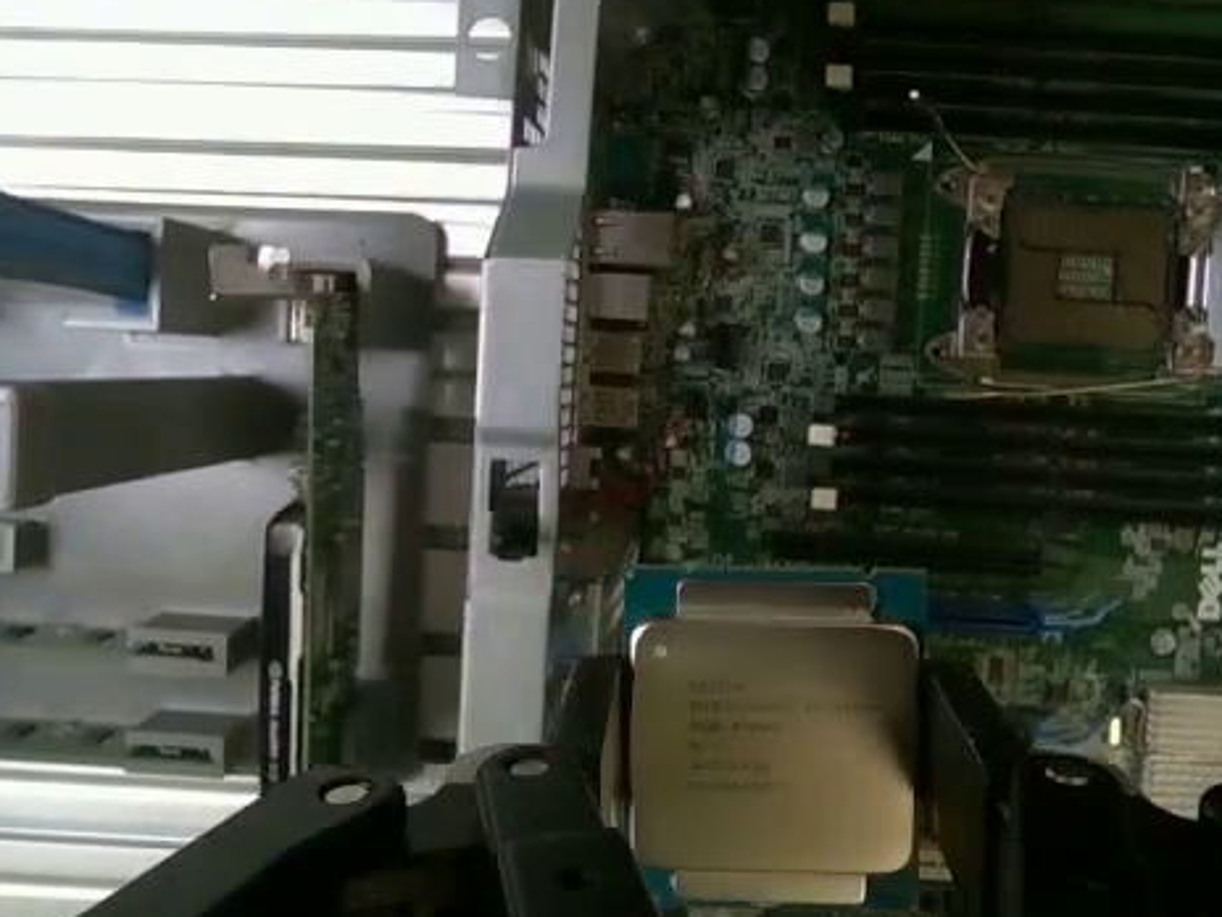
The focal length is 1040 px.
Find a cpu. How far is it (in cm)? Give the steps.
Location: (775, 749)
Opposite edges: (767, 903), (773, 574)
Size in pixels = sqrt((773 - 767)^2 + (903 - 574)^2) = 329 px
Actual size: about 4.3 cm
Depth = focal length * actual size / size in pixels = 1040 * 4.3 / 329 = 13.6 cm
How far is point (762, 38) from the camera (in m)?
0.347
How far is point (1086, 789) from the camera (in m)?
0.100
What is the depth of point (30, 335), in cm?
37.4
